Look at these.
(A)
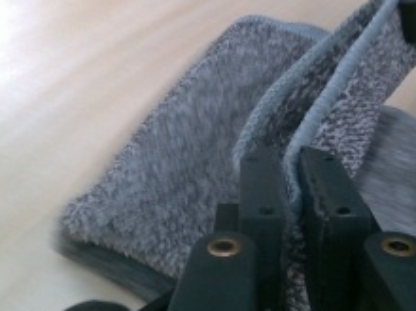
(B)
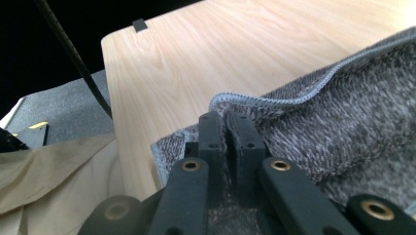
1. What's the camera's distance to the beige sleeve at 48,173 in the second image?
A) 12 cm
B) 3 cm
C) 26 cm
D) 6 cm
C
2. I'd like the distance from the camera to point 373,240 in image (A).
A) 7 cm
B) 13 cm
A
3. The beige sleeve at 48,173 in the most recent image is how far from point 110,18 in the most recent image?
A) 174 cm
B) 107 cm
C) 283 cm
B
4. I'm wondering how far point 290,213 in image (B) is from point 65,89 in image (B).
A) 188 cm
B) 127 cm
A
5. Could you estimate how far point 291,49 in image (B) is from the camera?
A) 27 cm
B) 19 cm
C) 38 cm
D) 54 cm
A
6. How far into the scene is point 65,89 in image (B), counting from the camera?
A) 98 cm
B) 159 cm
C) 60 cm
B
